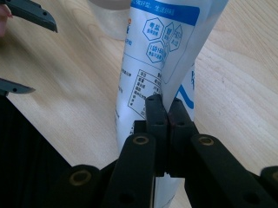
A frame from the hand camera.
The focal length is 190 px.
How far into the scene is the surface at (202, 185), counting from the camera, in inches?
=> 2.5 in.
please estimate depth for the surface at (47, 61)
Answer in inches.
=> 9.7 in.
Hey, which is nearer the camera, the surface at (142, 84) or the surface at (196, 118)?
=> The surface at (142, 84).
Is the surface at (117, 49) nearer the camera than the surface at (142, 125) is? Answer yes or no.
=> No.
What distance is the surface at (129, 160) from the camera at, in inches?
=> 2.4 in.
